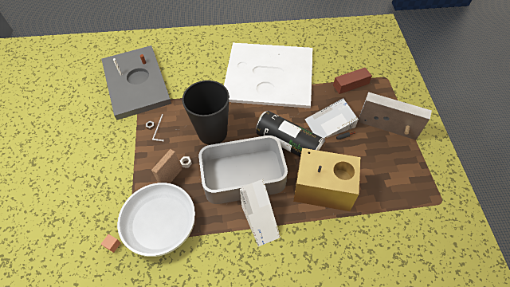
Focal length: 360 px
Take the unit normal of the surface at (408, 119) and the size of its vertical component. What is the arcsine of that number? 0°.
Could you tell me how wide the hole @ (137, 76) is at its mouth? 51 mm.
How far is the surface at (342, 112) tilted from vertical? 72°.
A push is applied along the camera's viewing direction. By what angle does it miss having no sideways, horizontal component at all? 33°.
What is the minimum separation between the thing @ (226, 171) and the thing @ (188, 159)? 23 mm.
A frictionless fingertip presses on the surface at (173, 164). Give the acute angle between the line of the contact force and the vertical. 90°.
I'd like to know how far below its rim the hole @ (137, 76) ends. 10 mm.
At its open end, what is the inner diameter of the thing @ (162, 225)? 124 mm.
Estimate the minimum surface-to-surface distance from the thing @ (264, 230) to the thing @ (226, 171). 6 mm.
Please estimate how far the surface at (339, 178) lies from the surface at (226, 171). 212 mm.
